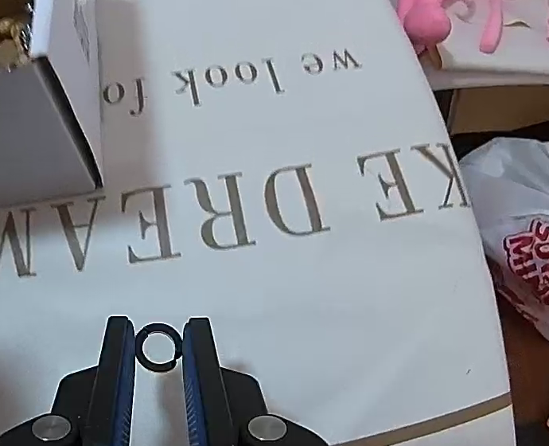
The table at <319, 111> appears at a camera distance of 20 cm.
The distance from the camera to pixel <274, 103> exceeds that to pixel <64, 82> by 7 cm.
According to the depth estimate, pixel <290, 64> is 21 cm from the camera.
